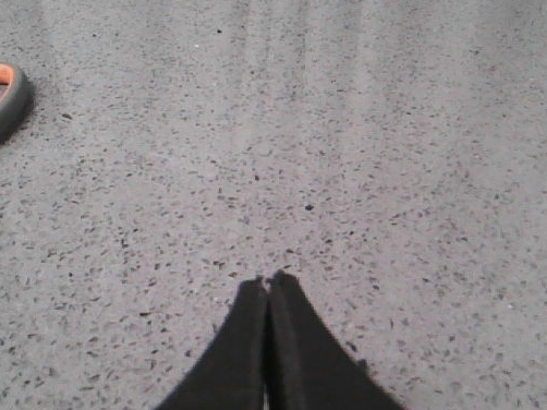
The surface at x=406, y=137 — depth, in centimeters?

approximately 24.3 centimeters

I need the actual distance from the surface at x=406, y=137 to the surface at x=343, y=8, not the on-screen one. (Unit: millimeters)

approximately 164 millimeters

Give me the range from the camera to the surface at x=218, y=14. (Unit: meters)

approximately 0.354 meters

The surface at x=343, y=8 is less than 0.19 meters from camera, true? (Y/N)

N

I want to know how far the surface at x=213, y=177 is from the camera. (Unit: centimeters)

approximately 21.9 centimeters

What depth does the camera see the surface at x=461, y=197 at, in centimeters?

approximately 21.2 centimeters

